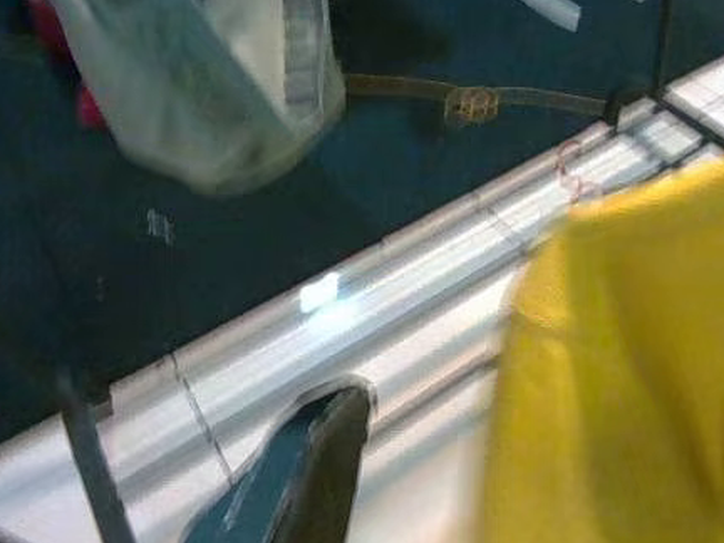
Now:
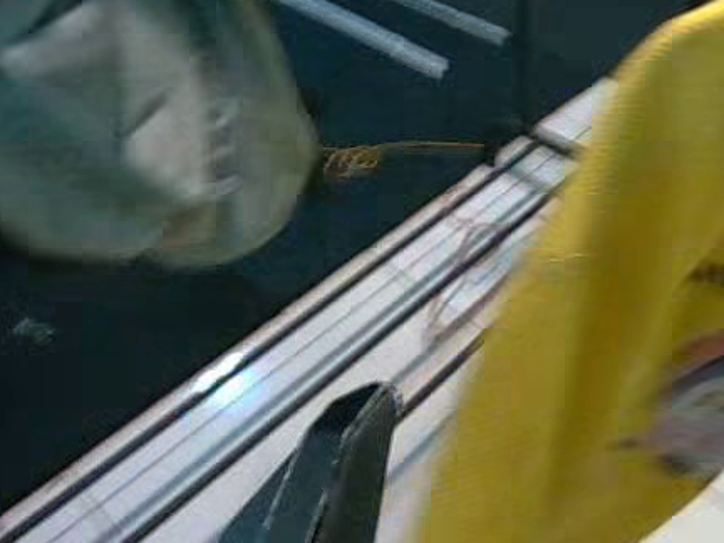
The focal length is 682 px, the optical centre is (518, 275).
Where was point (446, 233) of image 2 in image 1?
[552, 188]
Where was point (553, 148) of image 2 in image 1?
[678, 114]
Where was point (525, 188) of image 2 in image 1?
[641, 153]
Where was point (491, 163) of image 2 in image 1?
[612, 122]
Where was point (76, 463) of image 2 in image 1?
[180, 351]
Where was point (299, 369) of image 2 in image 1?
[390, 300]
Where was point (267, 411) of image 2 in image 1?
[354, 335]
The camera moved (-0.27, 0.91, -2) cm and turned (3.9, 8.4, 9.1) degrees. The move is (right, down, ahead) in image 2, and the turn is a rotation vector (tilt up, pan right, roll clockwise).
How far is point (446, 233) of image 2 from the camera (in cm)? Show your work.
In image 1: (552, 188)
Lens distortion: small
Without the rotation = (552, 188) rotated by (-3.9, -8.4, -9.1) degrees = (442, 238)
Shift in y = 238 − 233 = 5 px, too small to triangulate
Depth ≈ 122.1 cm
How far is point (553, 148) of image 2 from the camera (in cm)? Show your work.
In image 1: (678, 114)
Lens distortion: small
Without the rotation = (678, 114) rotated by (-3.9, -8.4, -9.1) degrees = (551, 150)
Shift in x = 551 − 553 = -2 px, too small to triangulate
Depth ≈ 119.6 cm
